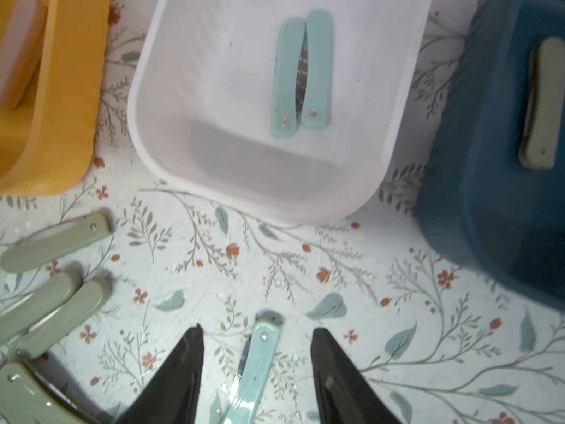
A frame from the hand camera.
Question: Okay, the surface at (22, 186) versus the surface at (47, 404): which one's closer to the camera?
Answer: surface at (22, 186)

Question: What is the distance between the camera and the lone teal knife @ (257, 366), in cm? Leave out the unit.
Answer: 19.6

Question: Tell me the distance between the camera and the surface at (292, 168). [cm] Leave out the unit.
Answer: 20.8

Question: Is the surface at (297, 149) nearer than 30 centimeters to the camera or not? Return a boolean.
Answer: true

